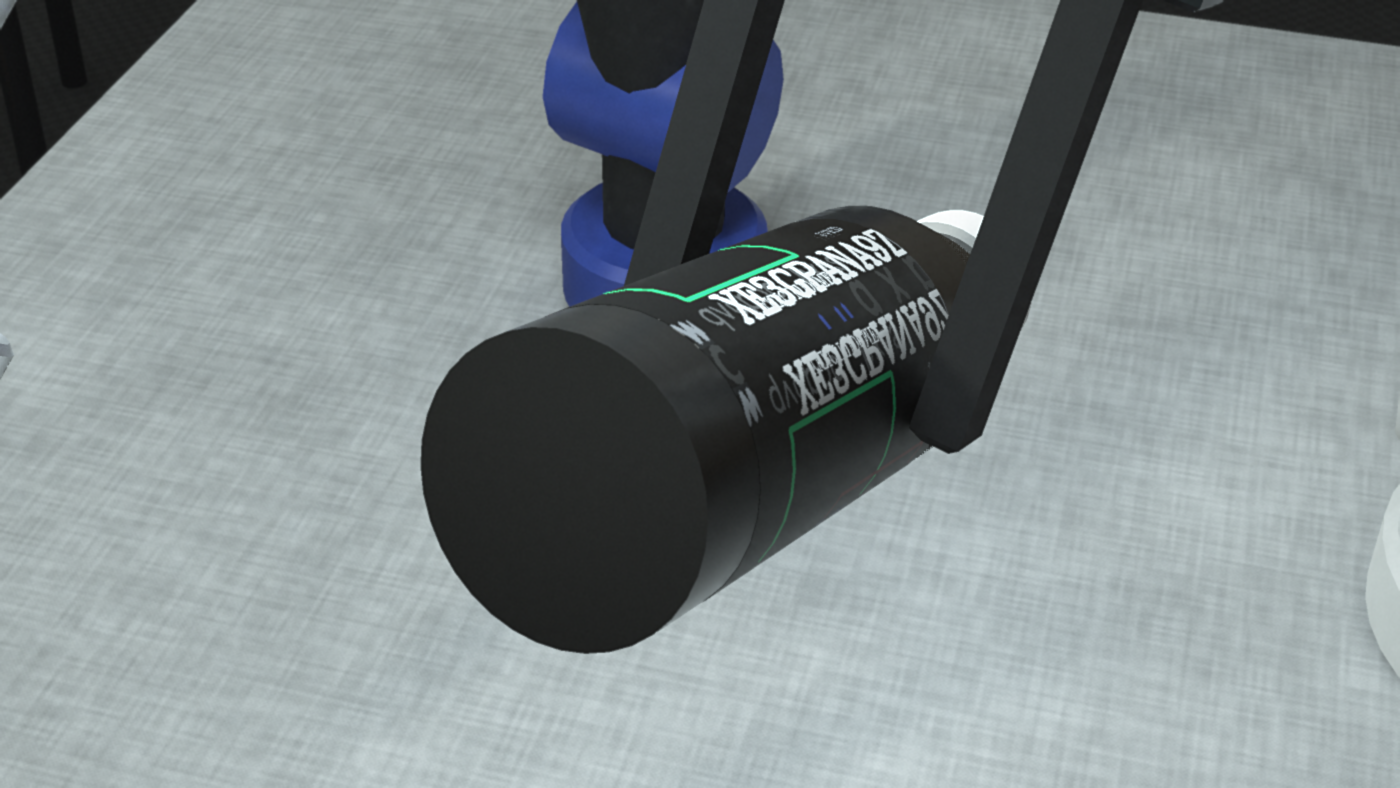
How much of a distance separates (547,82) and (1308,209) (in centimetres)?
34.0

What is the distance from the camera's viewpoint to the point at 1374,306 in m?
0.832

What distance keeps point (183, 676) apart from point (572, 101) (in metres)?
0.250

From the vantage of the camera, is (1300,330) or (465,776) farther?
(1300,330)

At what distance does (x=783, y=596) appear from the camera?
0.699 metres

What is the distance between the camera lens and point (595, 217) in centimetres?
81.4

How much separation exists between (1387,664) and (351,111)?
51.2 centimetres

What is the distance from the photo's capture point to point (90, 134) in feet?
3.030

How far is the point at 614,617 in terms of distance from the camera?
28.5 centimetres

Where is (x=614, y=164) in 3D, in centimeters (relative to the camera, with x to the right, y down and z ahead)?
(-3.2, -8.6, 78.0)

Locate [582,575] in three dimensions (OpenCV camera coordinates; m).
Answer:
(-0.016, 0.025, 0.286)

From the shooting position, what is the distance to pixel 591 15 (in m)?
0.726

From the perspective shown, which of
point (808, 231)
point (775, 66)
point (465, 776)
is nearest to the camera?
point (808, 231)

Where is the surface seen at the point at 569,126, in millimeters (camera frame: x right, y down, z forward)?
(-48, -99, 773)

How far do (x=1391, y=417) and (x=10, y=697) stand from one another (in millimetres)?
499

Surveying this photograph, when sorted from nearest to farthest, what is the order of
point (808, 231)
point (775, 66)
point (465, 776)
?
1. point (808, 231)
2. point (465, 776)
3. point (775, 66)

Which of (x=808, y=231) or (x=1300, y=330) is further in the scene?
(x=1300, y=330)

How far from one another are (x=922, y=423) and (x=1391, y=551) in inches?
15.42

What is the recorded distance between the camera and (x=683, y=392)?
276 millimetres

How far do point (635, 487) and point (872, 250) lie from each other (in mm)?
81

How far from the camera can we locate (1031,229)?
315 millimetres

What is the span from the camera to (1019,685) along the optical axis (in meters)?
0.669
